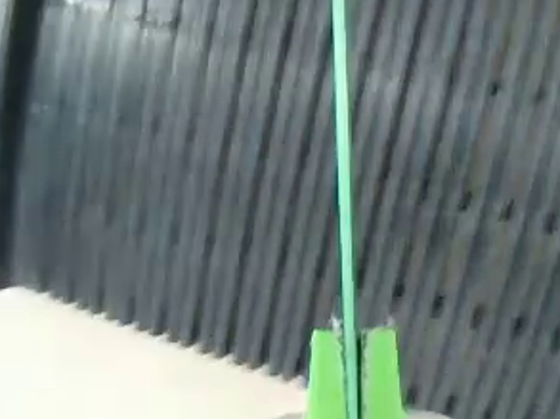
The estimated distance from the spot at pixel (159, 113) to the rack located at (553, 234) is 16 cm.
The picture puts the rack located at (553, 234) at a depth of 24 cm.
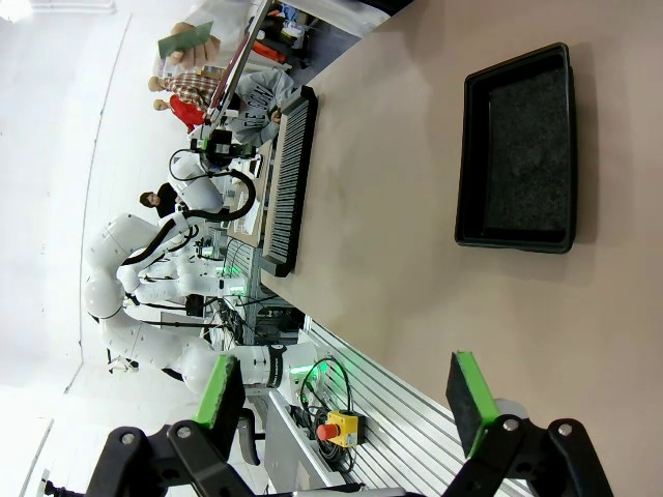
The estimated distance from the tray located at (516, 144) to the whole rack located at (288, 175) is 72 cm.
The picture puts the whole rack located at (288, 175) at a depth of 97 cm.
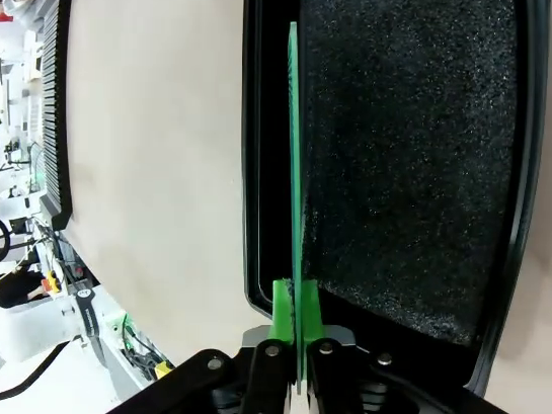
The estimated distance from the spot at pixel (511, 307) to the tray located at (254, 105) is 15 cm.
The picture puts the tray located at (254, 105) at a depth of 17 cm.
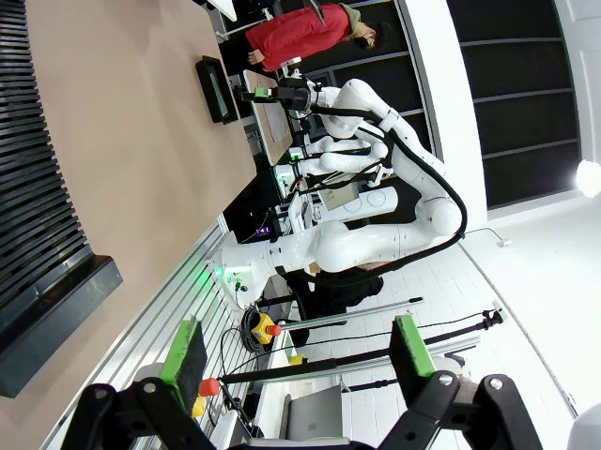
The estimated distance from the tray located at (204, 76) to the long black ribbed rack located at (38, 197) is 63 cm.
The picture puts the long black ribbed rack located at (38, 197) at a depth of 24 cm.
